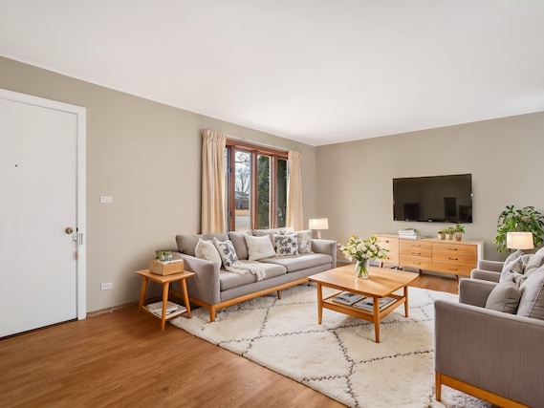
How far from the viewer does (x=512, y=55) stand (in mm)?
3015

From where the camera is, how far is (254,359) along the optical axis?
256cm

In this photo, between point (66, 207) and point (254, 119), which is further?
point (254, 119)

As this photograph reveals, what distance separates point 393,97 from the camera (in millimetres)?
4120

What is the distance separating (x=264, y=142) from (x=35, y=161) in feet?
12.2

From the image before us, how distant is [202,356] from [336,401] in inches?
46.3

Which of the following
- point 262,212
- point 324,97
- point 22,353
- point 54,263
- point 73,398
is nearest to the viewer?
point 73,398

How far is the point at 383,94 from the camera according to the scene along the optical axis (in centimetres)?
397

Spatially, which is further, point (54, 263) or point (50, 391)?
point (54, 263)

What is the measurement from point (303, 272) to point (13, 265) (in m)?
3.46

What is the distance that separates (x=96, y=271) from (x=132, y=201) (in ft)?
3.09

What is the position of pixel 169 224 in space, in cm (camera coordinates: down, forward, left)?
(29, 426, 146)

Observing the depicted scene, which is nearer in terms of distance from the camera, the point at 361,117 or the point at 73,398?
the point at 73,398

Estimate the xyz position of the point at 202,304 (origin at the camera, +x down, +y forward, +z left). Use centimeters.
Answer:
(115, 346, 81)

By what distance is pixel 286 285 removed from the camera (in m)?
4.23

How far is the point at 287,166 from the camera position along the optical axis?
21.4 ft

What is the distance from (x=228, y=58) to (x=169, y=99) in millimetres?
1521

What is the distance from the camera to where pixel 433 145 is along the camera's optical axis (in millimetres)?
5752

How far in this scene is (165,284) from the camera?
3.19 metres

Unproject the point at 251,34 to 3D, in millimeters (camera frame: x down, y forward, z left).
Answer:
(-1417, 2540, 172)

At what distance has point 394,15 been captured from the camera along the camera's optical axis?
2.32 m

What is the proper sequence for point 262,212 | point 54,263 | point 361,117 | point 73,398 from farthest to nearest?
point 262,212, point 361,117, point 54,263, point 73,398

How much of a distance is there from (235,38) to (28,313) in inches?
132
